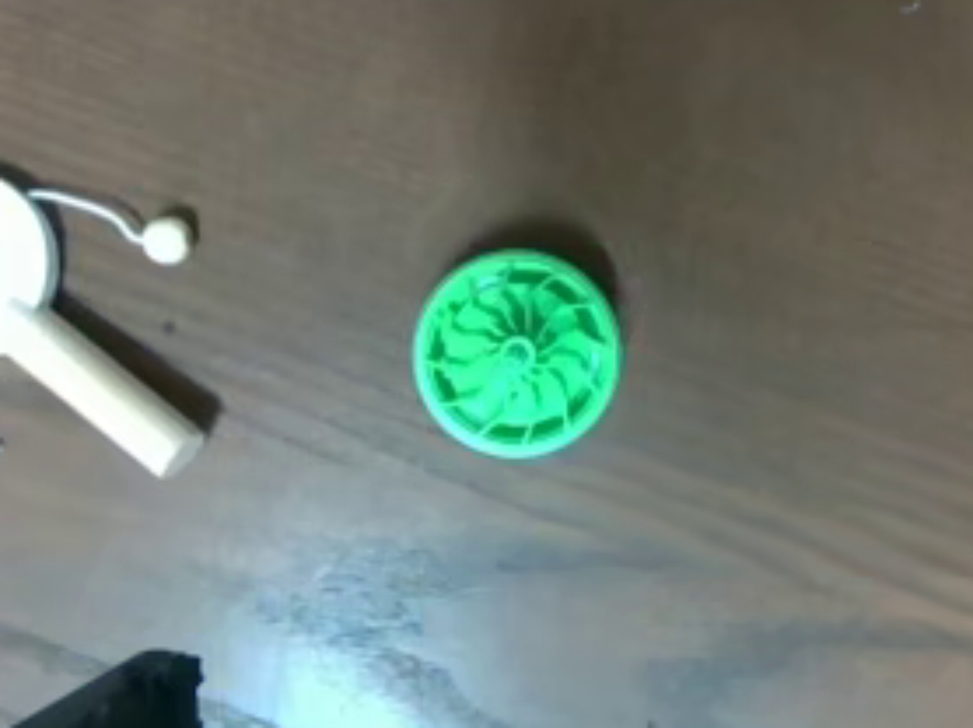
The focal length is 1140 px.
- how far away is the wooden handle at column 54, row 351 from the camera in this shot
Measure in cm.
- Looks like 28 centimeters.
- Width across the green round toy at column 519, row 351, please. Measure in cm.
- Best guess: 5 centimeters.
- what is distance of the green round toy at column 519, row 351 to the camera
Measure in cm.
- The green round toy at column 519, row 351 sits about 28 centimeters away.
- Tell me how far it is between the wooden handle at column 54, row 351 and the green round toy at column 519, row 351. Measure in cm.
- roughly 12 centimeters
